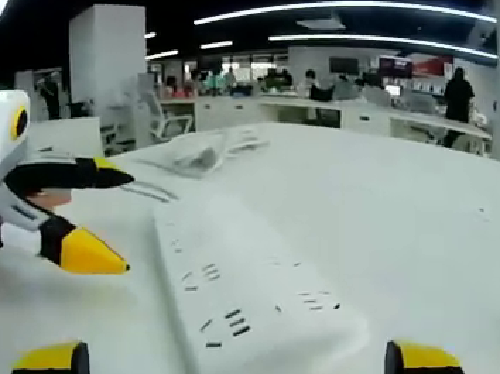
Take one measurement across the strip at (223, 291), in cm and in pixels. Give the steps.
Real span ≈ 9.2 cm
Edges: (173, 307), (314, 265)
Span in the image = √((314 − 173)² + (307 − 265)²) = 147 px
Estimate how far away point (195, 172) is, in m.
0.46
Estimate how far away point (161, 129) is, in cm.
309.0
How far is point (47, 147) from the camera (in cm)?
172.6
